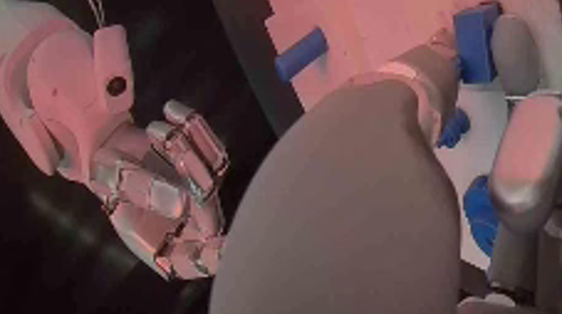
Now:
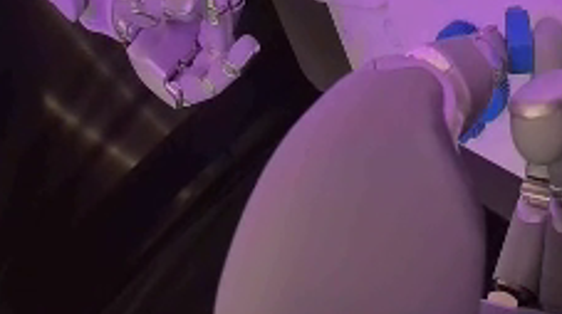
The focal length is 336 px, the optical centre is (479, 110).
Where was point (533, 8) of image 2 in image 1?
out of view
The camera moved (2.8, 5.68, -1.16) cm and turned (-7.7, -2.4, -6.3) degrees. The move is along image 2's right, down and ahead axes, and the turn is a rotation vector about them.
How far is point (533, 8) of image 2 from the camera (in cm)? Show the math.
In image 1: out of view, so can't triangulate
Depth ~ 17.7 cm
